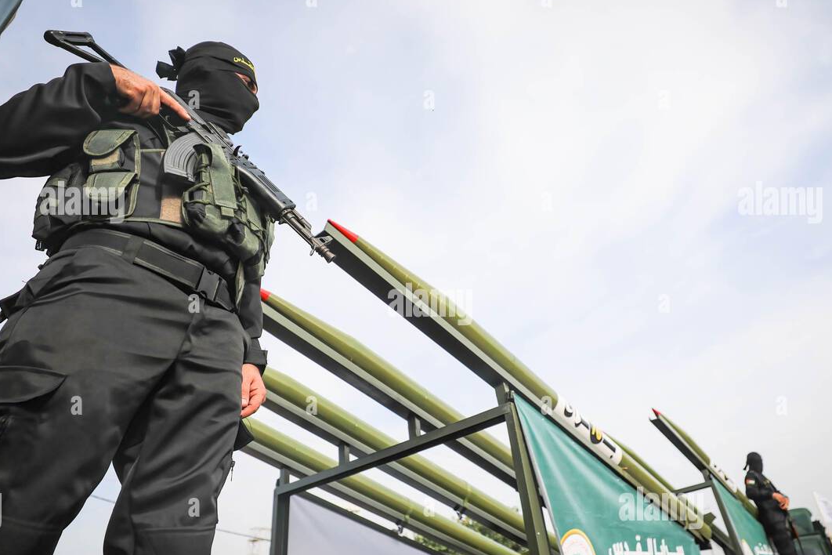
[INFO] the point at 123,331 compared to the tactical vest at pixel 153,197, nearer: The point at 123,331
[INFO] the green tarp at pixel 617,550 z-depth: 2.82 metres
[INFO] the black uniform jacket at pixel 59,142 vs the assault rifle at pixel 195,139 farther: The assault rifle
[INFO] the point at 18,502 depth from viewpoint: 0.92 metres
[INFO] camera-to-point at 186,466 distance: 1.13 metres
